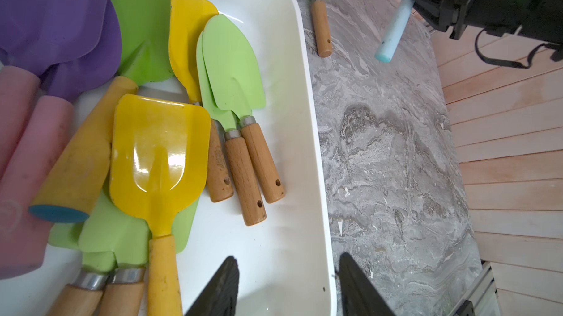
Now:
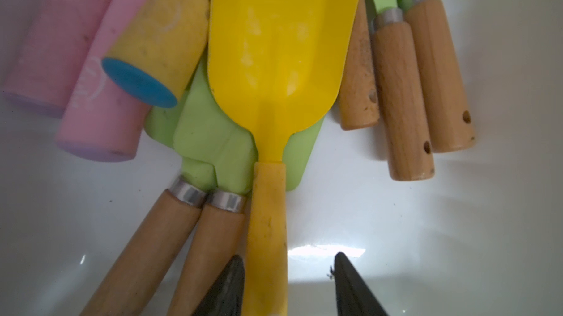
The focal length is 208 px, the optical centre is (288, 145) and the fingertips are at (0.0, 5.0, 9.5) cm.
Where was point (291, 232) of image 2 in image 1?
[182, 281]
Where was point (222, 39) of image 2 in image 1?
[120, 169]
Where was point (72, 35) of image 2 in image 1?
out of view
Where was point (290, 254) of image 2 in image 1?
[183, 299]
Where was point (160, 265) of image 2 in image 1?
out of view
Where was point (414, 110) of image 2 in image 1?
[250, 185]
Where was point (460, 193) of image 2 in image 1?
[287, 222]
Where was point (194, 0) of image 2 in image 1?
[101, 152]
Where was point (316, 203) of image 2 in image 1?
[199, 254]
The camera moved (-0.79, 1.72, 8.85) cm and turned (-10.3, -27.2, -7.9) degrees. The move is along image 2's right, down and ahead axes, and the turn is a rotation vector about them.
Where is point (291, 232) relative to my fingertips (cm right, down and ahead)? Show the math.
Match in image 1: (182, 281)
Lens distortion: small, but non-square pixels can throw off triangulation
Estimated depth ~ 12.9 cm
Right of the camera ~ 0.2 cm
Down from the camera ~ 5.0 cm
Offset = (right, down, depth) - fingertips = (0.2, 5.0, 12.9) - (0.0, 5.0, 9.5) = (0.2, 0.0, 3.4) cm
Between the fingers? no
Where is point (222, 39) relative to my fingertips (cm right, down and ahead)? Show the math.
Match in image 1: (120, 169)
Lens distortion: small, but non-square pixels can throw off triangulation
Estimated depth ~ 8.8 cm
Right of the camera ~ -2.8 cm
Down from the camera ~ -4.2 cm
Offset = (right, down, depth) - fingertips = (-2.8, -4.2, 8.8) - (0.0, 5.0, 9.5) = (-2.8, -9.2, -0.7) cm
Between the fingers? no
